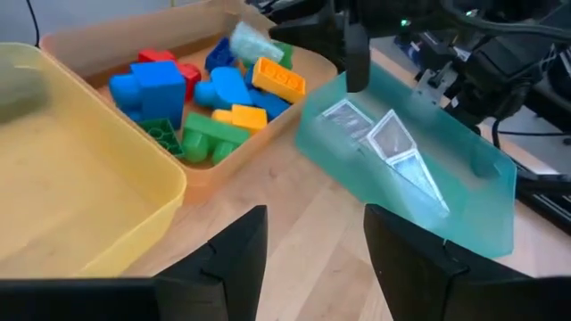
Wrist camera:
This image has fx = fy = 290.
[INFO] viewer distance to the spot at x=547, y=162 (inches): 21.3
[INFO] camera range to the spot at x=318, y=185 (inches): 12.7
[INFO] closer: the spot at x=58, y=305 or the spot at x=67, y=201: spot at x=58, y=305
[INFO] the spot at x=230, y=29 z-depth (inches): 16.4
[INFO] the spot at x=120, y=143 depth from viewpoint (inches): 8.8
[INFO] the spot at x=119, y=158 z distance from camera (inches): 9.4
